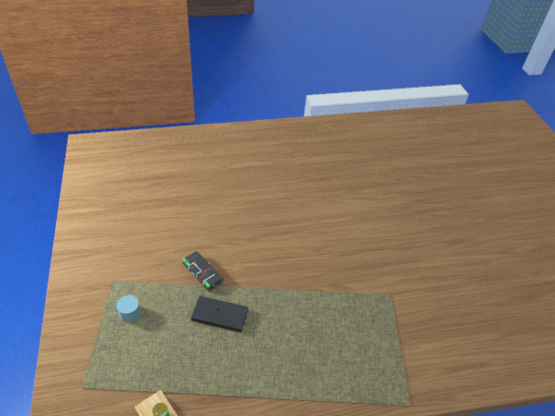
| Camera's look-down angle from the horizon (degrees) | 45 |
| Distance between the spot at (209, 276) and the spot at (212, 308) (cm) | 7 |
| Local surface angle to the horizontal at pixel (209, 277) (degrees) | 0 |
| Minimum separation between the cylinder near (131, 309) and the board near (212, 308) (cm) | 10 |
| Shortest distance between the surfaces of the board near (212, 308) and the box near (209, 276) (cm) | 2 |
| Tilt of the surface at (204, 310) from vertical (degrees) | 90 |
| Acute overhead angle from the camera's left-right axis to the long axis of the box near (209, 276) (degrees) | 48 |
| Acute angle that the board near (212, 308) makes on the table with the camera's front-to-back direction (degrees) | 81 |
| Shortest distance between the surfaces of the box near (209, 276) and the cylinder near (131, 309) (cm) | 13 |
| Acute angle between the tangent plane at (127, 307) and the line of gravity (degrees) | 89 |
